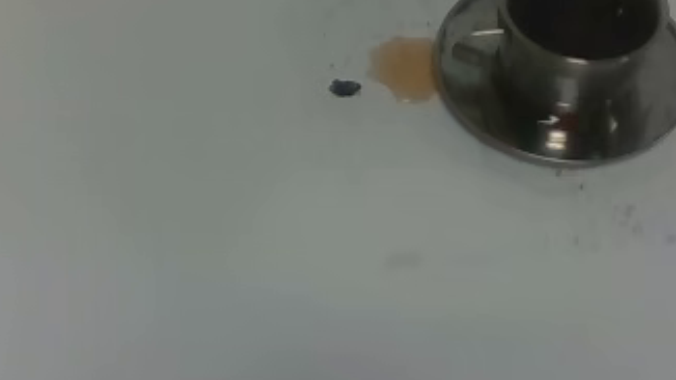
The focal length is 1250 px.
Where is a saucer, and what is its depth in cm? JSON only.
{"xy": [606, 136], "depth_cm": 43.3}
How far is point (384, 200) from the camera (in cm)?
42.6
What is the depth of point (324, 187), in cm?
42.9
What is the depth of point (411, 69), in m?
0.461
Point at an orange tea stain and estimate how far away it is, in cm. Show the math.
Pixel: (403, 63)
Opposite edges: (370, 69), (432, 69)
Apparent span = 432 - 370 = 62 px
True span ≈ 2.3 cm
Distance from the camera = focal length * true span / apparent span = 1250 * 2.3 / 62 = 46.4 cm
